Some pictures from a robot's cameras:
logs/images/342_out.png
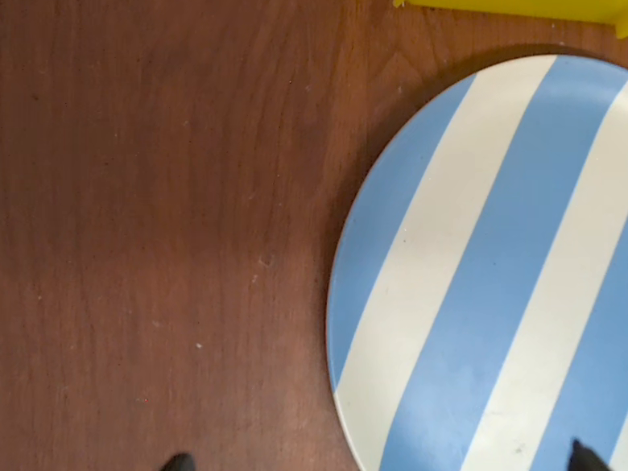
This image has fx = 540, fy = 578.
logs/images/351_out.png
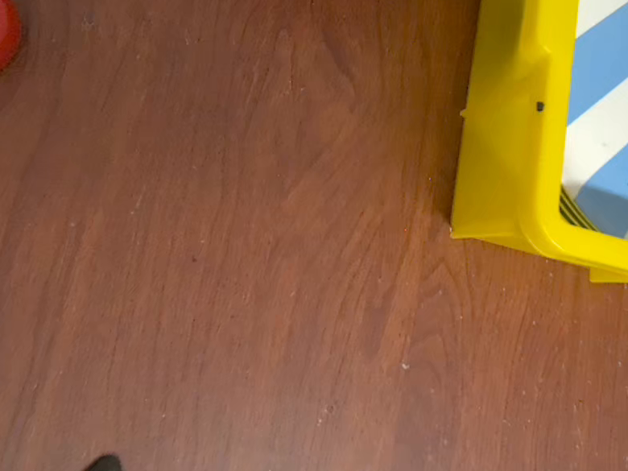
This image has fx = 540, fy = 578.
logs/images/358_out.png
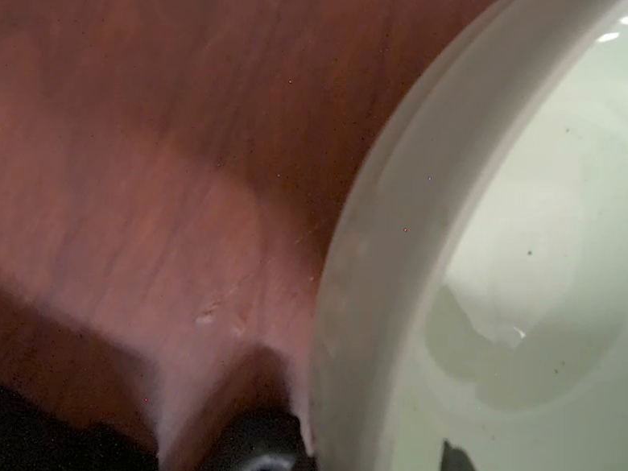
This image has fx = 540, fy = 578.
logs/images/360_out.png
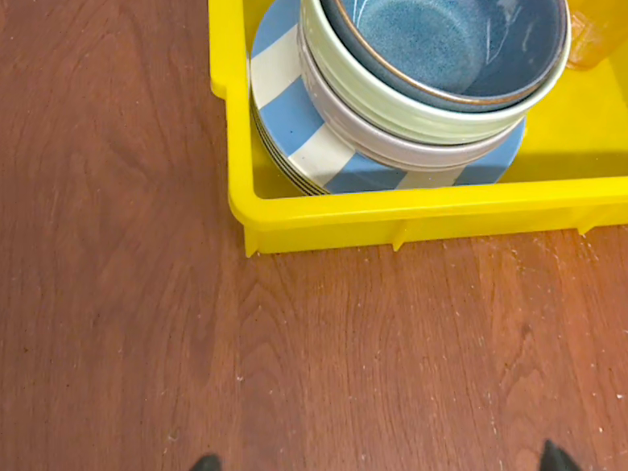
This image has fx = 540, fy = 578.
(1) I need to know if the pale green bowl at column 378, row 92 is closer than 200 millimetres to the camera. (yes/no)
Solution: no
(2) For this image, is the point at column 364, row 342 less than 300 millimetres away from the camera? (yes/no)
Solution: no
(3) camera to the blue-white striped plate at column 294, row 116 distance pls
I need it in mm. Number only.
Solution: 351
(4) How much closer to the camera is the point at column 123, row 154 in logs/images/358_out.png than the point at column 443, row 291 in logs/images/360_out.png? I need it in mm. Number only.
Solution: 262
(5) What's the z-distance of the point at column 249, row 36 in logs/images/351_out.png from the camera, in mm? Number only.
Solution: 280
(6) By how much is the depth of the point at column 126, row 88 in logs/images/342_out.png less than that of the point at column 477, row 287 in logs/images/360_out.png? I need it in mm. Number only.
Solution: 187
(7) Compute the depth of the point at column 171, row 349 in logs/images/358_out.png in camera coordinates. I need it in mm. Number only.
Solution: 140
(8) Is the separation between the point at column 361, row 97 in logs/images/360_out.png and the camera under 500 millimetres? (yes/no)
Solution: yes
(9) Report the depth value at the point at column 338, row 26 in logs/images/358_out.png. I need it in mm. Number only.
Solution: 129
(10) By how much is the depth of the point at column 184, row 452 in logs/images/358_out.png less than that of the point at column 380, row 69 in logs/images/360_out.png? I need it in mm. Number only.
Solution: 112
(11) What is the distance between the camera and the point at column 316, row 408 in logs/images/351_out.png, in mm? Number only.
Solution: 283
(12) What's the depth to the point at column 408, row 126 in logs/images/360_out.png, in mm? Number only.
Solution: 273
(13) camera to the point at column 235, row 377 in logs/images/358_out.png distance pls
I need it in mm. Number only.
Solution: 148
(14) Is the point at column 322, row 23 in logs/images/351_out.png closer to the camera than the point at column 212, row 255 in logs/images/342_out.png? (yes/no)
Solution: no
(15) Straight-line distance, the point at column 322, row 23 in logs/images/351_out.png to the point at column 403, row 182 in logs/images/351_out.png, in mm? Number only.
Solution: 94
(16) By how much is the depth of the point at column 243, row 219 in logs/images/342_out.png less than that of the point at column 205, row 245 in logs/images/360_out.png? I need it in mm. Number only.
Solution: 164
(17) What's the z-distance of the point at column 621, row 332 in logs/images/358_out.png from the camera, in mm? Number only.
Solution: 156
